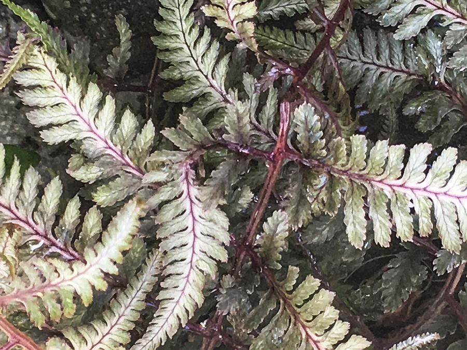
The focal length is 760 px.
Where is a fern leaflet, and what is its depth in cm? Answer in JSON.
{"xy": [86, 128], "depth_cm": 33.9}
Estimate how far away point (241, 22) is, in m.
0.332
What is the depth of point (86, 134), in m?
0.340
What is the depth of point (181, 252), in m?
0.336
